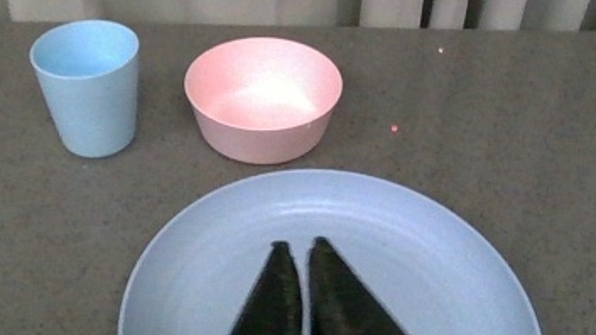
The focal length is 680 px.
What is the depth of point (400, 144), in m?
0.520
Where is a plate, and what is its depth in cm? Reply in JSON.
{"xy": [444, 285], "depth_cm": 40.0}
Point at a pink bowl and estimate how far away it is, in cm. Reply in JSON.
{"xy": [262, 93], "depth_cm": 55.7}
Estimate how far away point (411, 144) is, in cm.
52.0
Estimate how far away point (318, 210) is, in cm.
44.4
